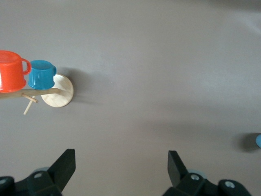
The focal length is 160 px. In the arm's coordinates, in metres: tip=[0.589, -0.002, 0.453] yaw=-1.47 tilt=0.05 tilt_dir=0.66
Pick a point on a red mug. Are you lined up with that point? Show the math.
Red mug: pixel (11, 76)
Going straight down, the gripper lands at: (132, 109)
Gap right in the image ≈ -0.258 m
Gap up in the image ≈ 0.109 m
Image right, in the arm's axes = (cos(yaw), sin(yaw)) = (cos(-1.47), sin(-1.47)) = (0.101, -0.995)
Image up, in the arm's axes = (-sin(yaw), cos(yaw)) = (0.995, 0.101)
Move = gap right * image right + gap up * image up = -0.258 * (0.101, -0.995) + 0.109 * (0.995, 0.101) = (0.082, 0.268) m
New position = tip + move = (0.589, -0.002) + (0.082, 0.268) = (0.671, 0.266) m
Length of the move = sqrt(0.082^2 + 0.268^2) = 0.280 m
Lined up (within 0.02 m)? 0.280 >= 0.02, so no
